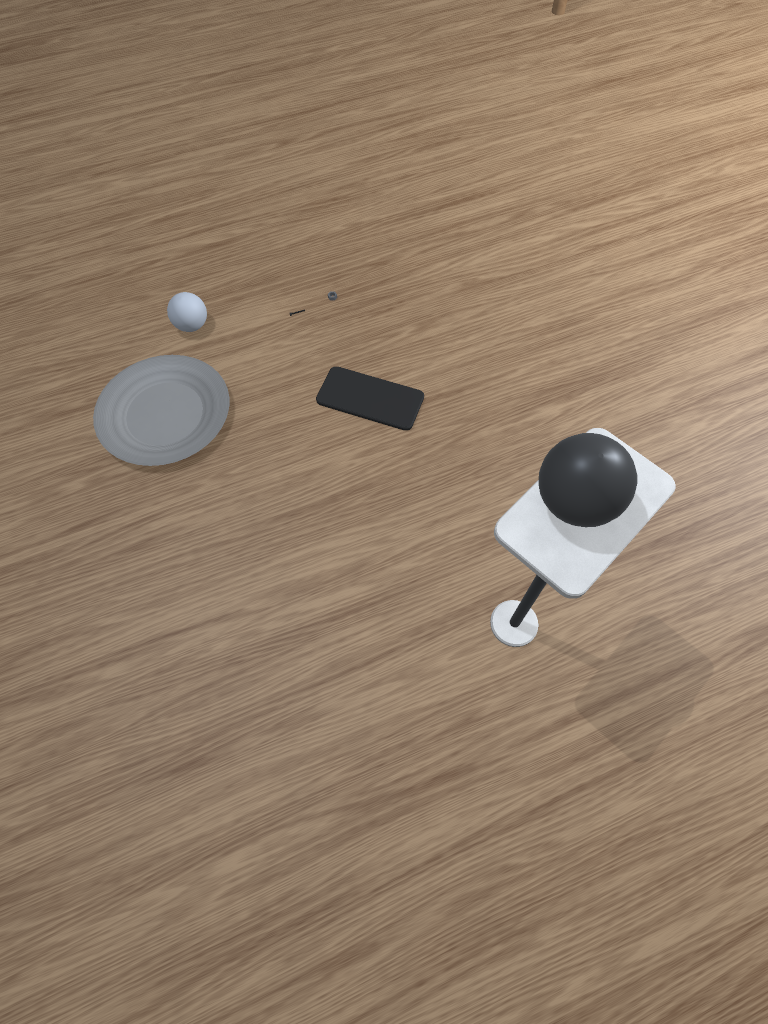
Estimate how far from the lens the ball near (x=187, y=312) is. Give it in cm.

92 centimeters, roughly.

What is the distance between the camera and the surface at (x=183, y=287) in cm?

100 centimeters or so.

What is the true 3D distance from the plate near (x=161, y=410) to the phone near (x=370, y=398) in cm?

30 centimeters

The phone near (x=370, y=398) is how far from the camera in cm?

Its depth is about 90 centimeters.

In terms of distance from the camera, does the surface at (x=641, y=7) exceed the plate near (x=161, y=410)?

yes

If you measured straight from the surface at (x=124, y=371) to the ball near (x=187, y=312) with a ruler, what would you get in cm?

Close to 12 centimeters.

